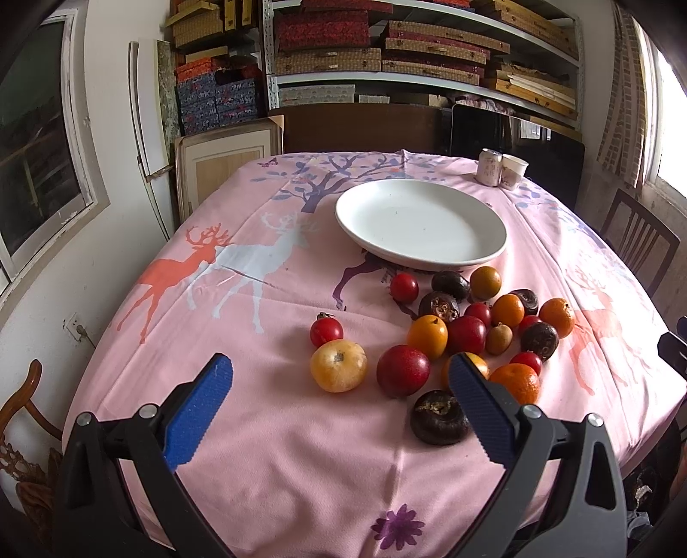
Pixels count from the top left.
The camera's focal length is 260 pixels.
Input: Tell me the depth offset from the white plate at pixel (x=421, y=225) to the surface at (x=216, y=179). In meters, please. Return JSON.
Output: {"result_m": 0.873}
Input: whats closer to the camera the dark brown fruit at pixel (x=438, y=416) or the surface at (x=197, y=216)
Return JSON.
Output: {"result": "dark brown fruit at pixel (x=438, y=416)"}
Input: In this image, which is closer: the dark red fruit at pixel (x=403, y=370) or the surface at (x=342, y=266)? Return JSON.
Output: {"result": "dark red fruit at pixel (x=403, y=370)"}
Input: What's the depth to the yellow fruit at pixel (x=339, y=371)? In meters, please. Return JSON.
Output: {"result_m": 0.182}
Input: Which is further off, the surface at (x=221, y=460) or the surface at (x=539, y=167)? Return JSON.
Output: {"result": "surface at (x=539, y=167)"}
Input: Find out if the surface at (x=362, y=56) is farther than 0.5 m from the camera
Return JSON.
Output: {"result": true}
